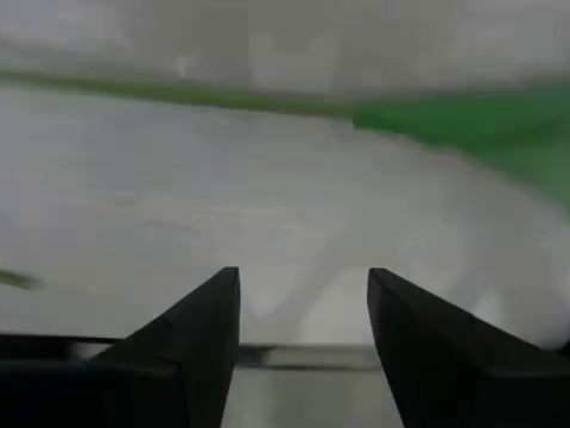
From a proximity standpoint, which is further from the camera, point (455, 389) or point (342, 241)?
point (342, 241)

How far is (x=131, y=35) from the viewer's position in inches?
3.86

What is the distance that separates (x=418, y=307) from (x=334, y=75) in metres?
0.06

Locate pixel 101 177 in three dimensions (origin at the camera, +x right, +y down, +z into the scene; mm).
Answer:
(-62, -12, 129)

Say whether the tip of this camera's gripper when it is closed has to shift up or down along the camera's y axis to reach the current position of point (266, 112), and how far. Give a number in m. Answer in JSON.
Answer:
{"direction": "up", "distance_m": 0.049}

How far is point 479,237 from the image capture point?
0.496 ft

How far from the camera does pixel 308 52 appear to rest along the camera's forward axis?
102 mm

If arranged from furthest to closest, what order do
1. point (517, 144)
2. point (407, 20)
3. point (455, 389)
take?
point (517, 144) → point (407, 20) → point (455, 389)

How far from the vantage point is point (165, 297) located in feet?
0.59

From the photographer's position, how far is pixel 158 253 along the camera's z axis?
0.16 meters

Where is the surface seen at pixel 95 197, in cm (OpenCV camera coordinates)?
(-6.8, -0.6, 13.6)

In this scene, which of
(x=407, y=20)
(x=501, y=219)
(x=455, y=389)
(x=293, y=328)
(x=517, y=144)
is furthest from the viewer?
(x=293, y=328)

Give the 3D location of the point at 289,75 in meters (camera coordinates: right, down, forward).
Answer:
(0.001, -0.038, 0.106)

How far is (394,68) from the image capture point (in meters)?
0.10

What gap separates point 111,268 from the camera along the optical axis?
6.41 inches

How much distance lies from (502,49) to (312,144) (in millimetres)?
56

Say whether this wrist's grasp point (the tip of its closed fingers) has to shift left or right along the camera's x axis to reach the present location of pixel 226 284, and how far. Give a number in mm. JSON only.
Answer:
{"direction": "left", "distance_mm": 20}

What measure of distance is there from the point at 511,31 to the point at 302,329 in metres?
0.15

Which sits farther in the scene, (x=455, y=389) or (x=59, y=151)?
(x=59, y=151)

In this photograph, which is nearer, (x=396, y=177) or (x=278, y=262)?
(x=396, y=177)

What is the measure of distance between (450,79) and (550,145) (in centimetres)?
4.2

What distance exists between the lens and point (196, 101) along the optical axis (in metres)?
0.11

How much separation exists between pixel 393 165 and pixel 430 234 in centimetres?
3.8

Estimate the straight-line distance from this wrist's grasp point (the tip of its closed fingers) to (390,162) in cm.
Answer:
4.8

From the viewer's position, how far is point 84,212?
140 millimetres

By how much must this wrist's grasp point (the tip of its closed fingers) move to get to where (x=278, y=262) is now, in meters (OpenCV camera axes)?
(-0.009, 0.001, 0.051)

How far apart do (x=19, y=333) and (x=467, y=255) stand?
8.83 inches
